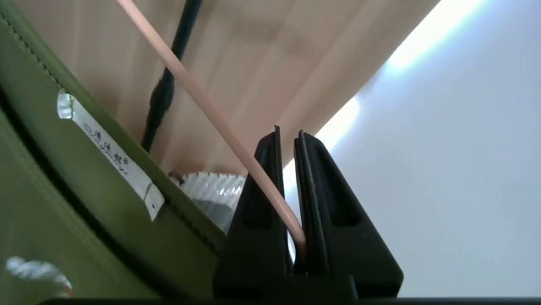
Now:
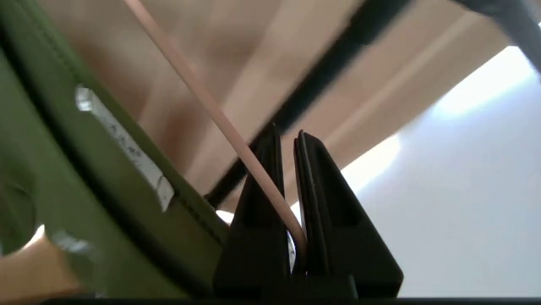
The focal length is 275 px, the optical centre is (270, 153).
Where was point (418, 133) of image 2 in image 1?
[374, 92]
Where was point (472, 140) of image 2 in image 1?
[418, 91]
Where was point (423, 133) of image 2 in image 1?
[378, 91]
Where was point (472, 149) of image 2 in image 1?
[419, 100]
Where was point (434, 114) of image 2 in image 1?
[386, 73]
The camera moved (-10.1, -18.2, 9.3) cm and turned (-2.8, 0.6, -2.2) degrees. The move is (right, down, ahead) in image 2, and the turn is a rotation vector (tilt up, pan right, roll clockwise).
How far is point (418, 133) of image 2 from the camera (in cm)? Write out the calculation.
In image 1: (374, 92)
Lens distortion: small
With the camera's turn undone = (374, 92) rotated by (2.8, -0.6, 2.2) degrees = (374, 82)
Shift in y = 82 − 133 = -51 px
Pixels from centre = 82 − 153 = -71 px
Depth = (focal length × move down − pixels from centre × move ahead) ÷ shift = (275 × (-18.2) − (-71) × 9.3) ÷ (-51) = (-5005 − (-660.3)) ÷ (-51) = -4344.7 ÷ (-51) = 85.2 cm
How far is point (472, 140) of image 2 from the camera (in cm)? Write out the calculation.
In image 1: (418, 91)
Lens distortion: small
With the camera's turn undone = (418, 91) rotated by (2.8, -0.6, 2.2) degrees = (419, 83)
Shift in y = 83 − 140 = -57 px
Pixels from centre = 83 − 153 = -70 px
Depth = (focal length × move down − pixels from centre × move ahead) ÷ shift = (275 × (-18.2) − (-70) × 9.3) ÷ (-57) = (-5005 − (-651)) ÷ (-57) = -4354 ÷ (-57) = 76.4 cm
